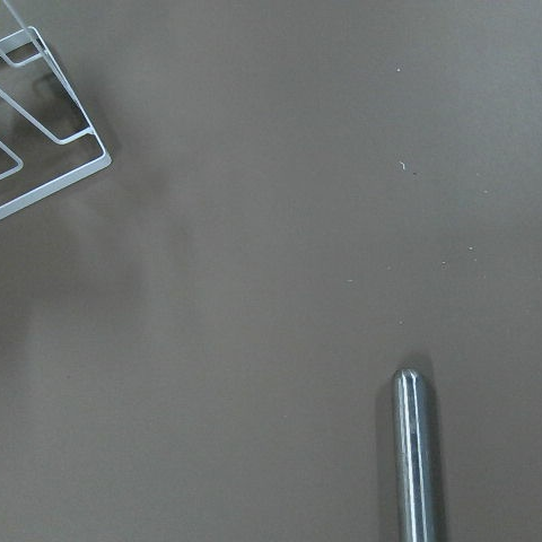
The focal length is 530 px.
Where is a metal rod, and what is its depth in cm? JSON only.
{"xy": [422, 501], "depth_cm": 35.0}
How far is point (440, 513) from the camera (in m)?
0.361
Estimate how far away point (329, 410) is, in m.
0.373
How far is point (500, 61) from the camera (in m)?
0.445
